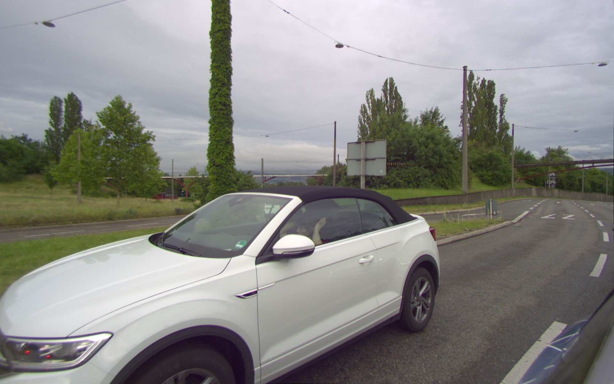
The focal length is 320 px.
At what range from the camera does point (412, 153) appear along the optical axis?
33.6 meters

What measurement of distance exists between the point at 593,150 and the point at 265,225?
93.4m

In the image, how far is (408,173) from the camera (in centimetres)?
3248

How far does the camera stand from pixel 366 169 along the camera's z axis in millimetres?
14214

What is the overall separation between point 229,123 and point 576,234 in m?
14.1

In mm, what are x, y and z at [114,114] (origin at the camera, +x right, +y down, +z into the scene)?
(-16705, -6326, 28190)

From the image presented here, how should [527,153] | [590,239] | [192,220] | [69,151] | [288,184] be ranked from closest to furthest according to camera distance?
[192,220], [288,184], [590,239], [69,151], [527,153]

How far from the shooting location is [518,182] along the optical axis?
204 feet

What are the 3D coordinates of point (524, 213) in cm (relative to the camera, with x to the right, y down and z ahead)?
(1418, 154, 2030)

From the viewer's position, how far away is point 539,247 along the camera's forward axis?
841 centimetres

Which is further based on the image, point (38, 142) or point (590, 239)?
point (38, 142)

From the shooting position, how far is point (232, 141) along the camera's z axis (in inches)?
585

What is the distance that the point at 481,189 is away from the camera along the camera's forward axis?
3408 centimetres

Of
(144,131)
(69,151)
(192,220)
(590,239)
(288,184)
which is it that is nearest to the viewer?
(192,220)

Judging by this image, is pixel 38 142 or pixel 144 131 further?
pixel 38 142

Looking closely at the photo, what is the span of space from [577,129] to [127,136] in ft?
196

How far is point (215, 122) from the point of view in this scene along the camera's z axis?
14.2m

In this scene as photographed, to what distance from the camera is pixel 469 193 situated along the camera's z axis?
27.8 meters

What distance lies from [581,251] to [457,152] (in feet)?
93.9

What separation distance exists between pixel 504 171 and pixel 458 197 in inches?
947

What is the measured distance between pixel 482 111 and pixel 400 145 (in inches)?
1799

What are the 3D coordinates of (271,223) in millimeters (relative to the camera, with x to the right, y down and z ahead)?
(-398, 427, 3990)

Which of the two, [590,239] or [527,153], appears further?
[527,153]
